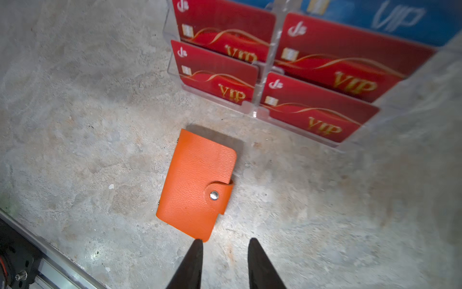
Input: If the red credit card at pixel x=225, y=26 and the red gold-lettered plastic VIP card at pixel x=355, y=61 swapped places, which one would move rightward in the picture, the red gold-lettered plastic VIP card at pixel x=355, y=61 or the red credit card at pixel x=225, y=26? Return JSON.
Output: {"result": "the red credit card"}
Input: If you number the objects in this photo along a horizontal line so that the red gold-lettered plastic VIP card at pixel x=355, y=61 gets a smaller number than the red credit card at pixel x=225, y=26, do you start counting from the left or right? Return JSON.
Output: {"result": "right"}
